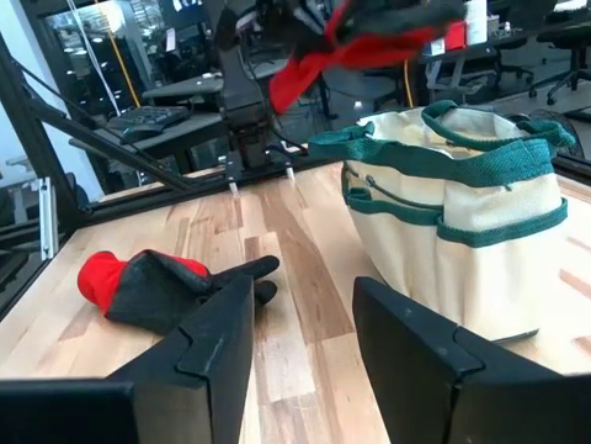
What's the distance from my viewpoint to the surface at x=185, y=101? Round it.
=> Roughly 129 centimetres from the viewpoint.
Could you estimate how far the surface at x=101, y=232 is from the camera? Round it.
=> 67 centimetres from the camera.
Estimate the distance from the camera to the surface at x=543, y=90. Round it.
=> I'd say 352 centimetres.
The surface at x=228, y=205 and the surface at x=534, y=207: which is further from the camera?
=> I think the surface at x=228, y=205.
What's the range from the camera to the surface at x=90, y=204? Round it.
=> Around 75 centimetres.
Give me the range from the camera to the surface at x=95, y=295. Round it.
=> Estimated at 42 centimetres.
